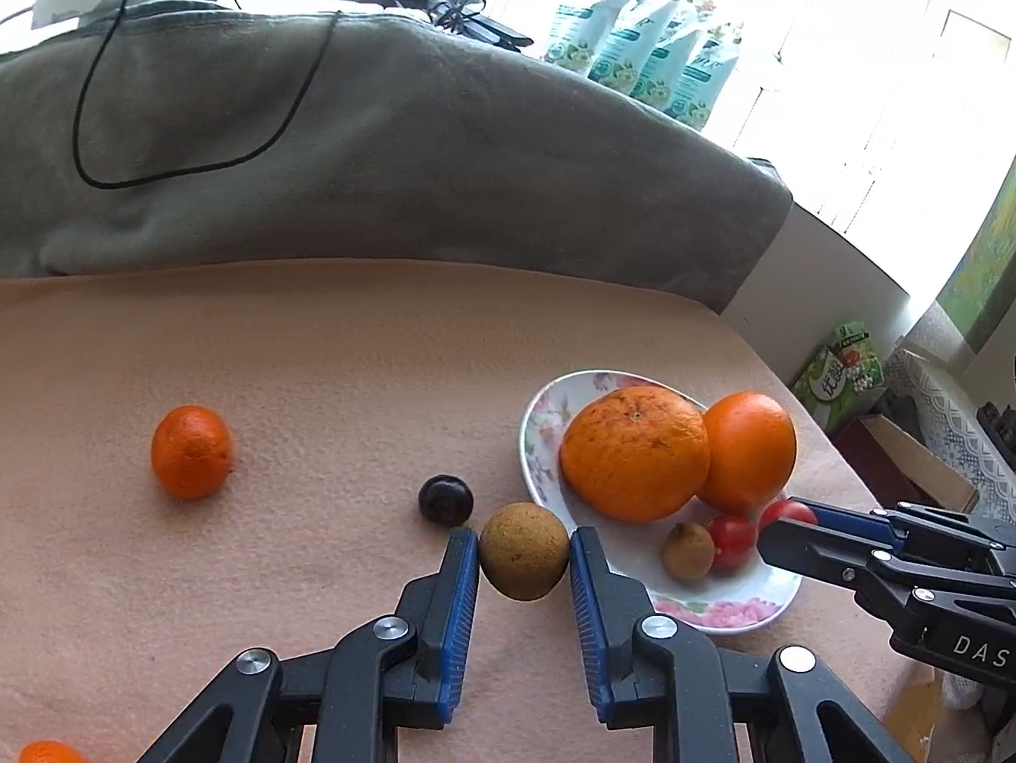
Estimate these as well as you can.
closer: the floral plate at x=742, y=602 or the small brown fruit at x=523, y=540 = small brown fruit
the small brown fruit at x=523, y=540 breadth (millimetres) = 24
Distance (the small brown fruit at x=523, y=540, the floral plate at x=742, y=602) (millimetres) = 145
